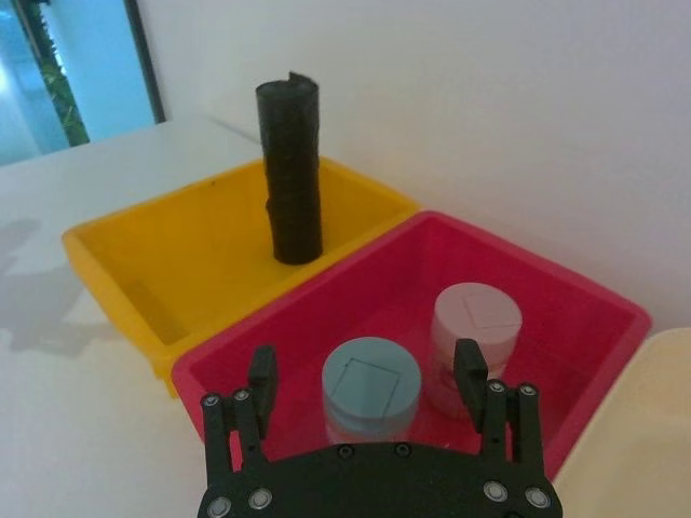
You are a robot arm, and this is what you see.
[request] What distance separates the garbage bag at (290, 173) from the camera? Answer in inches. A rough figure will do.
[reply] 13 in.
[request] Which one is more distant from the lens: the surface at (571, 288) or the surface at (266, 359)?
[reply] The surface at (571, 288).
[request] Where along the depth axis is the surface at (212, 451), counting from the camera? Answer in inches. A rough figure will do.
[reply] 5 in.
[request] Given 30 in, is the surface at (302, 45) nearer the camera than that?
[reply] Yes.
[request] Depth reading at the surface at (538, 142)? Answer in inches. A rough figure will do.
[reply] 13 in.
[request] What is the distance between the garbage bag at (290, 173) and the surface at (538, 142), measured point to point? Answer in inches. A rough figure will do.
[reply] 8 in.
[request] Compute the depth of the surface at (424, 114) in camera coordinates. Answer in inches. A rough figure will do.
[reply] 15 in.
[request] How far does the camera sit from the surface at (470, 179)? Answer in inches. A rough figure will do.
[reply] 15 in.
